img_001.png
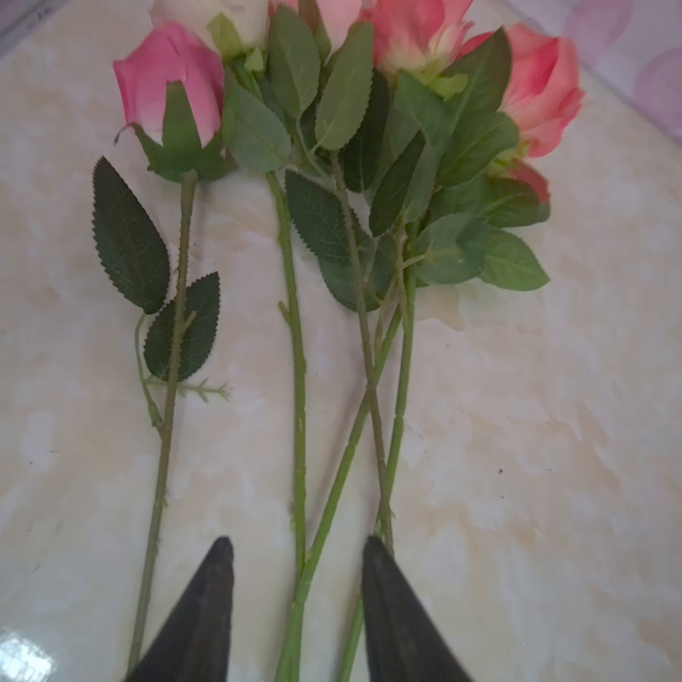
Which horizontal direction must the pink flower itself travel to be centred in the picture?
right
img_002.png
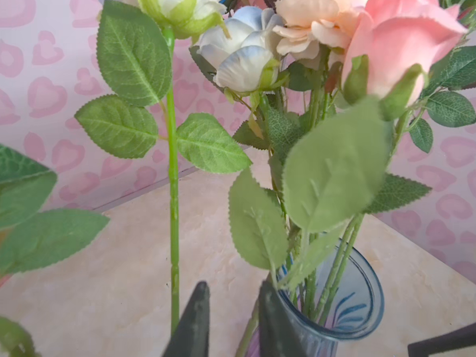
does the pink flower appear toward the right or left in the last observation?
right
